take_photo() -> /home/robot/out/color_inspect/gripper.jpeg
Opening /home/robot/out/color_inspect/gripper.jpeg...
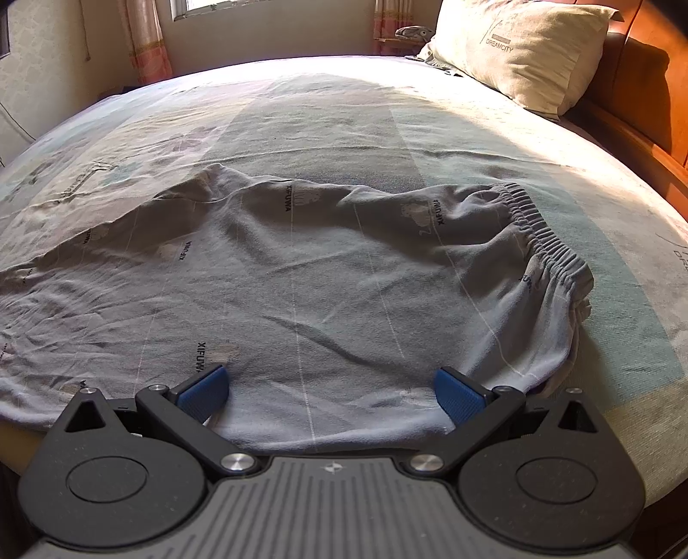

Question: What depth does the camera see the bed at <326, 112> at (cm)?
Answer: The bed at <326, 112> sits 42.2 centimetres from the camera.

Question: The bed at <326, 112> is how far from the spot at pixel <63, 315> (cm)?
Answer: As the crow flies, the spot at pixel <63, 315> to the bed at <326, 112> is 42.4 centimetres.

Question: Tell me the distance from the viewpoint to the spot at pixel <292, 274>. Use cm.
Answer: Looking through the camera, the spot at pixel <292, 274> is about 19.2 centimetres away.

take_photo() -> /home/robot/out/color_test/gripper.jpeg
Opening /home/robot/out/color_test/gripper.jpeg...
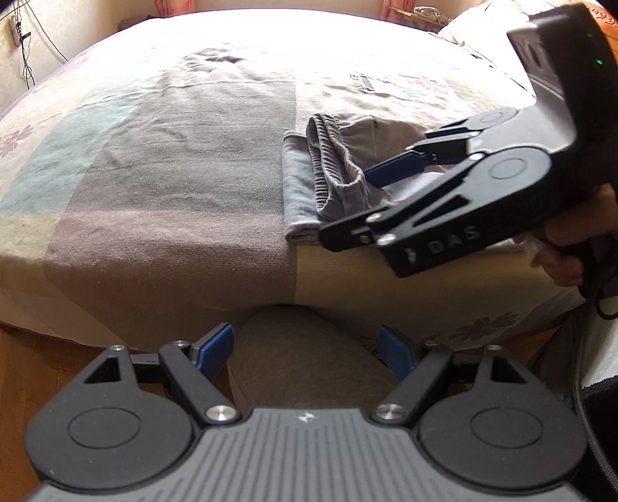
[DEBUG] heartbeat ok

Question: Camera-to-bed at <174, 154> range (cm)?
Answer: Relative to the camera, the bed at <174, 154> sits at a depth of 26.5 centimetres.

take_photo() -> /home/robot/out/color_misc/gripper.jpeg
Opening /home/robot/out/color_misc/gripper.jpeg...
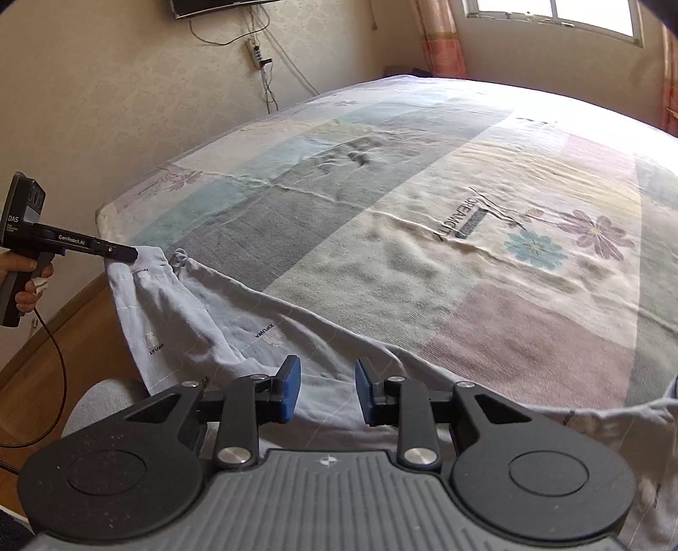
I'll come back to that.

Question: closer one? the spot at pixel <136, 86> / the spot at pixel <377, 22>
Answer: In this photo, of the spot at pixel <136, 86> and the spot at pixel <377, 22>, the one closer to the camera is the spot at pixel <136, 86>.

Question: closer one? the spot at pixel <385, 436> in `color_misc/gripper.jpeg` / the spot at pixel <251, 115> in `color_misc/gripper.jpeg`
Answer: Of the spot at pixel <385, 436> in `color_misc/gripper.jpeg` and the spot at pixel <251, 115> in `color_misc/gripper.jpeg`, the one in front from the camera's view is the spot at pixel <385, 436> in `color_misc/gripper.jpeg`.

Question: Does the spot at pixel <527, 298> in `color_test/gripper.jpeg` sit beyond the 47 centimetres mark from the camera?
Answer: No

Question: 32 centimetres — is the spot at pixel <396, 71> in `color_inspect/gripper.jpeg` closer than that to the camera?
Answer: No

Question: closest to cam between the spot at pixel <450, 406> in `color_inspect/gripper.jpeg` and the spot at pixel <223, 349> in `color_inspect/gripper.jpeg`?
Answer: Checking the spot at pixel <450, 406> in `color_inspect/gripper.jpeg` against the spot at pixel <223, 349> in `color_inspect/gripper.jpeg`, the one with less depth is the spot at pixel <450, 406> in `color_inspect/gripper.jpeg`.

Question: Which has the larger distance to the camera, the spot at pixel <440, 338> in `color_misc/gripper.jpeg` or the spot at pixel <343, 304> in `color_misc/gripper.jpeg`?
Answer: Between the spot at pixel <440, 338> in `color_misc/gripper.jpeg` and the spot at pixel <343, 304> in `color_misc/gripper.jpeg`, the object deeper in the scene is the spot at pixel <343, 304> in `color_misc/gripper.jpeg`.

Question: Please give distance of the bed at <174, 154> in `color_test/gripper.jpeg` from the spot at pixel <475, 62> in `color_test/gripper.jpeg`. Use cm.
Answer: The real-world distance between the bed at <174, 154> in `color_test/gripper.jpeg` and the spot at pixel <475, 62> in `color_test/gripper.jpeg` is approximately 121.3 centimetres.

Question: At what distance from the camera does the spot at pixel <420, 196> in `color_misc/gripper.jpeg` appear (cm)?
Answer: From the lens, the spot at pixel <420, 196> in `color_misc/gripper.jpeg` is about 39.3 centimetres away.

